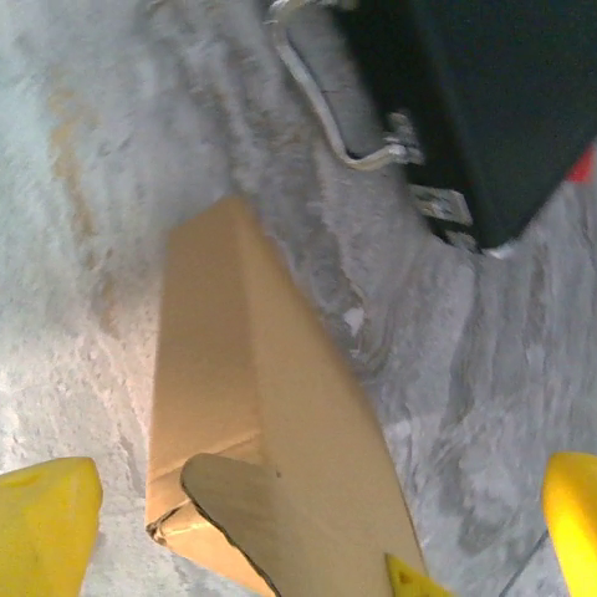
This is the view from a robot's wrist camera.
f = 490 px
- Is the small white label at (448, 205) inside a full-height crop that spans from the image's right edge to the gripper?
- Yes.
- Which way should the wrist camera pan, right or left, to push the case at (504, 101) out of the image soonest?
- Left.
